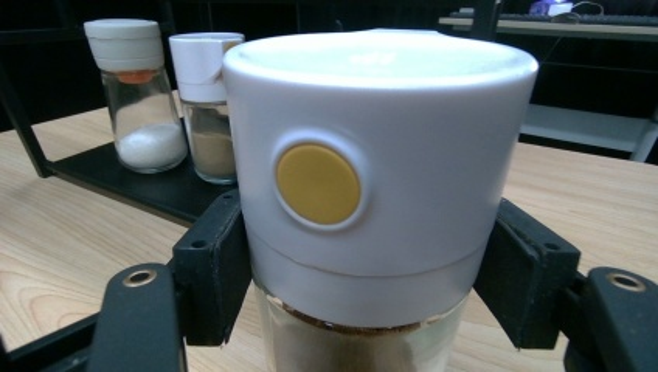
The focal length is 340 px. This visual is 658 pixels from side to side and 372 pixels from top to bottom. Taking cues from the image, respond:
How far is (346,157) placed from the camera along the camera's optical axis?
0.042 m

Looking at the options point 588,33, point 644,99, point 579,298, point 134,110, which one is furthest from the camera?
point 644,99

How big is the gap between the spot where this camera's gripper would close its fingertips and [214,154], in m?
0.218

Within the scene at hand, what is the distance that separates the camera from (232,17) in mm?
1394

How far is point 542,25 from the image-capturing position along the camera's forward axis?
1185 mm

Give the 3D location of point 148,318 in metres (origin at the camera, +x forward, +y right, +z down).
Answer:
(0.053, -0.029, 0.021)

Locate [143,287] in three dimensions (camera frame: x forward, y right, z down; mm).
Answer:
(60, -33, 18)

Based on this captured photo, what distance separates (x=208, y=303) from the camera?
67mm

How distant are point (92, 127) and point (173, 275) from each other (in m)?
0.531

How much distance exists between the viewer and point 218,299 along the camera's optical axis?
6.8 centimetres

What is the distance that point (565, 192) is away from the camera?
1.104 feet

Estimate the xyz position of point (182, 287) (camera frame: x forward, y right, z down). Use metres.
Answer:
(0.066, -0.029, 0.020)

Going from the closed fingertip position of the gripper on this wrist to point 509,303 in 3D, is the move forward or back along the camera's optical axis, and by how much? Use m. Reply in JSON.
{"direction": "back", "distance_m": 0.041}

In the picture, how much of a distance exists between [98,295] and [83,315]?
0.016m

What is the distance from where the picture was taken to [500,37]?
156.2 centimetres

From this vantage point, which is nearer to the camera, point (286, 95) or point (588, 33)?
point (286, 95)

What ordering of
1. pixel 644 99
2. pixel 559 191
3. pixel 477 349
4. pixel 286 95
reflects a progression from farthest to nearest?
pixel 644 99
pixel 559 191
pixel 477 349
pixel 286 95

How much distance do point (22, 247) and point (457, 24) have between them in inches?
56.41

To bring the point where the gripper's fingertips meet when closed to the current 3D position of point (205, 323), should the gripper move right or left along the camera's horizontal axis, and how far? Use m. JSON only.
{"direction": "left", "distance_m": 0.034}

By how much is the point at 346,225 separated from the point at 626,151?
2.008m

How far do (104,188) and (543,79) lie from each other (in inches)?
73.32

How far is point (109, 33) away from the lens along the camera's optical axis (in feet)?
0.883

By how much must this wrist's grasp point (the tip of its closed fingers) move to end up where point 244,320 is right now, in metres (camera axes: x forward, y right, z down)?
(0.086, -0.058, 0.071)

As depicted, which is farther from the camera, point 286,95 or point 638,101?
point 638,101

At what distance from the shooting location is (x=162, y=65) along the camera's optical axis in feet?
1.014

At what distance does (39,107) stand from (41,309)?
85.1cm

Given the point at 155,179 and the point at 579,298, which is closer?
the point at 579,298
